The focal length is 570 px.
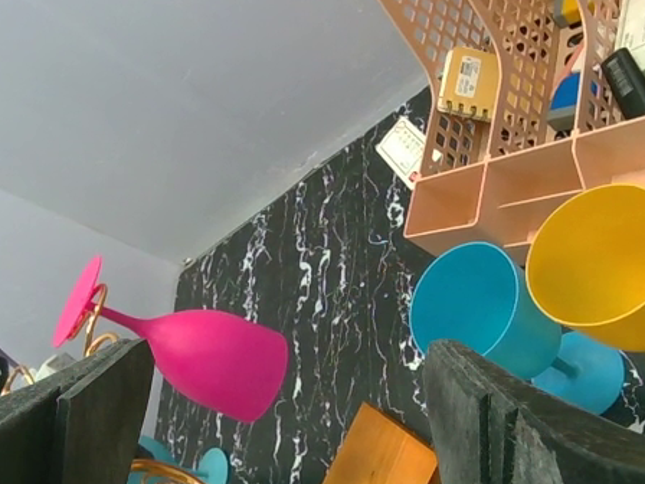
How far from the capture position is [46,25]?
0.758m

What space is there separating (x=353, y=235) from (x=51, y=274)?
57.6 cm

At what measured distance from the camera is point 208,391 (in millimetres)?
431

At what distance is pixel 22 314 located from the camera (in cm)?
92.7

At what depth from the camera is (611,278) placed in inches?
13.99

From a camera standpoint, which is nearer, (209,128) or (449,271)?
(449,271)

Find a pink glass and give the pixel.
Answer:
[206, 353]

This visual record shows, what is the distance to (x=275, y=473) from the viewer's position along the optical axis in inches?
26.47

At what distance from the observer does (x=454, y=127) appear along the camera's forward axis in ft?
1.997

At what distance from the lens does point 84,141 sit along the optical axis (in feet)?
3.008

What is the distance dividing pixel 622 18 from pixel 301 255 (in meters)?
0.488

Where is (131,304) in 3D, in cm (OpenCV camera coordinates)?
(-36.7, 12.1, 107.6)

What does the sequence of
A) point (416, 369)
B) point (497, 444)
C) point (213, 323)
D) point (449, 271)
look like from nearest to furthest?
point (497, 444) → point (449, 271) → point (213, 323) → point (416, 369)

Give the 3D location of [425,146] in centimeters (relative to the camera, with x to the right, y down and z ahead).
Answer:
(10.3, -9.5, 57.9)

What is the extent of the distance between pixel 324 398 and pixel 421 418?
0.502 ft

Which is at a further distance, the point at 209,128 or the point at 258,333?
the point at 209,128

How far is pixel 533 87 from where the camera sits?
56.7cm

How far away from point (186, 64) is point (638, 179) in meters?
0.595
